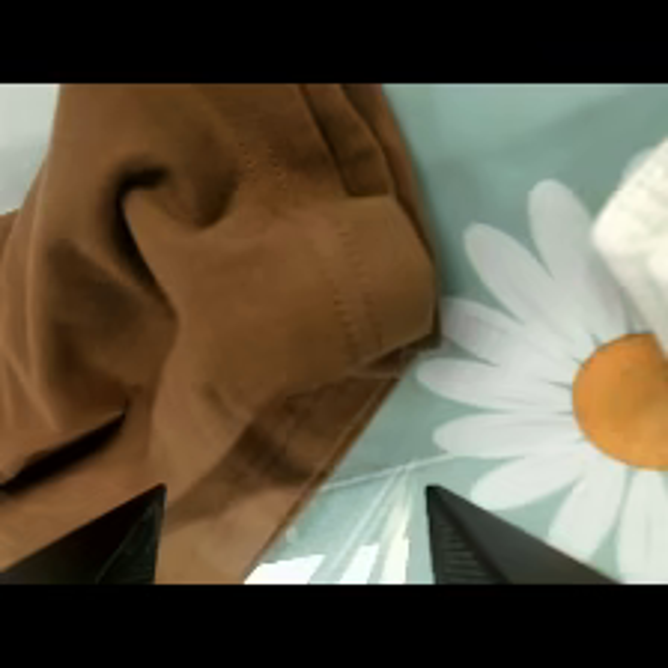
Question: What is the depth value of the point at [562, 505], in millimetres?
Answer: 209 mm

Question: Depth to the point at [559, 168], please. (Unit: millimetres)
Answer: 164 mm

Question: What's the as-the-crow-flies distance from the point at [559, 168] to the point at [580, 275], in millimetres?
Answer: 27 mm

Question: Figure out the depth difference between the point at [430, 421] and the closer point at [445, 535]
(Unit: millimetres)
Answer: 40 mm

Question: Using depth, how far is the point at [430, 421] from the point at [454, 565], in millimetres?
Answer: 55 mm

